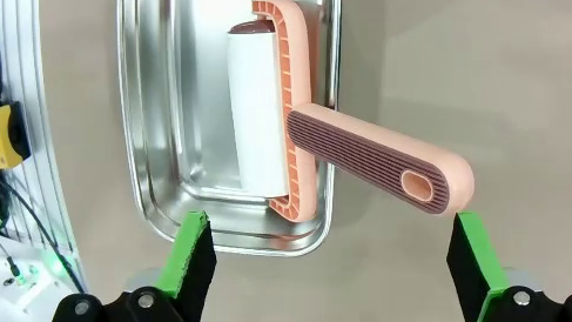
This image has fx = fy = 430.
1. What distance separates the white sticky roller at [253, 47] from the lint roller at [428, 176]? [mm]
126 mm
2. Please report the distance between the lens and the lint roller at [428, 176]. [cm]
15.7 cm
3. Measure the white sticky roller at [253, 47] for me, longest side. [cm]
10.4 cm
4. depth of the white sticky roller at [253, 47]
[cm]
23.1 cm
